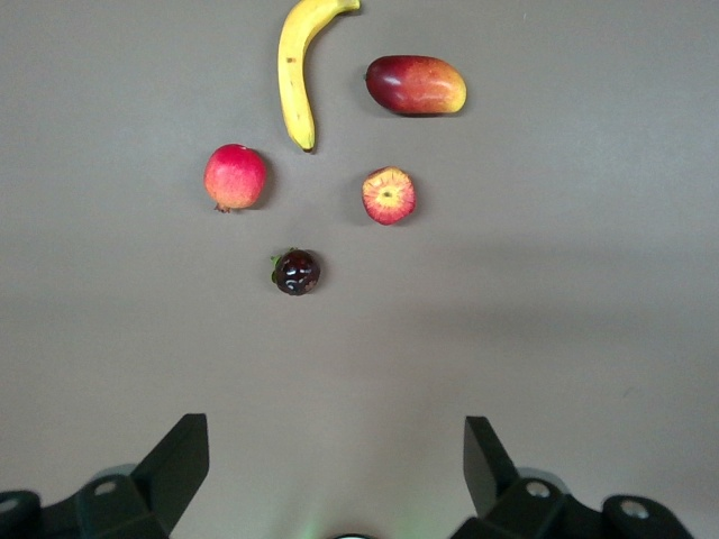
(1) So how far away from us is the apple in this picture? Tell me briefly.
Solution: Roughly 0.521 m from the viewpoint.
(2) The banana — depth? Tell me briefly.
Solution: That's 0.522 m.
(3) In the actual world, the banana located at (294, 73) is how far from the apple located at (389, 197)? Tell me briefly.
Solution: Around 0.188 m.
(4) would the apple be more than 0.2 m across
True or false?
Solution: false
